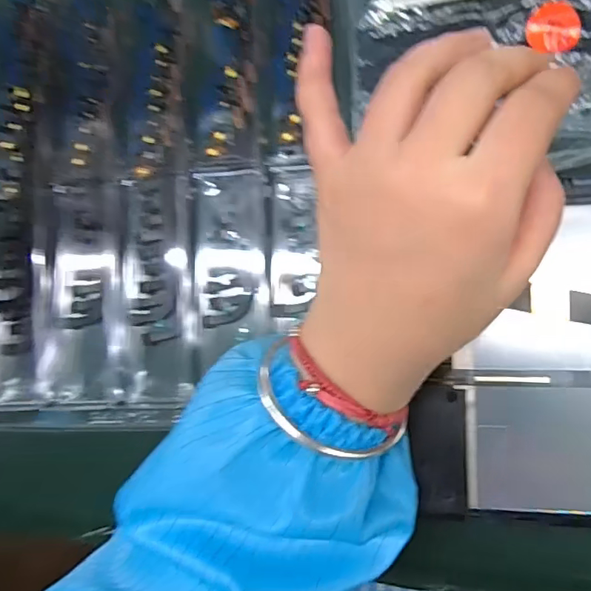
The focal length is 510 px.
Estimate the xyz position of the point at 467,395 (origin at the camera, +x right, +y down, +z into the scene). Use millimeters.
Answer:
(77, 44, 214)

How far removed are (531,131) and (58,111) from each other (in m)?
0.276

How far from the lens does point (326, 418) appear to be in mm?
183

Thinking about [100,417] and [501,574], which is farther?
[100,417]

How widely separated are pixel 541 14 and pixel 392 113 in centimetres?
13.8

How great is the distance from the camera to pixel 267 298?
266 millimetres

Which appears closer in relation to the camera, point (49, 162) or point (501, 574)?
point (501, 574)

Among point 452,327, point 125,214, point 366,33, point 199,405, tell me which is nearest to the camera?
point 452,327

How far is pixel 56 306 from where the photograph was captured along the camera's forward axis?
0.313 metres

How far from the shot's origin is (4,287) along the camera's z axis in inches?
13.02

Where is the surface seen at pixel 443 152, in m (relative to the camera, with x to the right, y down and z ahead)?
(0.045, -0.043, 0.148)

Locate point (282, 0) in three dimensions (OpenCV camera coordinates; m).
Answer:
(-0.004, -0.163, 0.290)

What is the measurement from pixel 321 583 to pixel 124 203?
21.7 cm

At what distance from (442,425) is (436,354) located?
51 mm

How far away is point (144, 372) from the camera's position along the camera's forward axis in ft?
1.001

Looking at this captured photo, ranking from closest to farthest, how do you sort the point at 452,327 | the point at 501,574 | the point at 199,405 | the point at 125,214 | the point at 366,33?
1. the point at 452,327
2. the point at 199,405
3. the point at 501,574
4. the point at 366,33
5. the point at 125,214

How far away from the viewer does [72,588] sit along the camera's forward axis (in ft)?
0.788

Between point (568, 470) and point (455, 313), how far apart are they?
0.100 meters

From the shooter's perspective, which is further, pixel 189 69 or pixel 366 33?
pixel 189 69

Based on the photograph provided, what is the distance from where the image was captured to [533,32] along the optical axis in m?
0.236

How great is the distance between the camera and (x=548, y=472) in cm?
20.5

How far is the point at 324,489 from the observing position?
0.183 m

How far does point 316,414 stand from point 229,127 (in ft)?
0.591
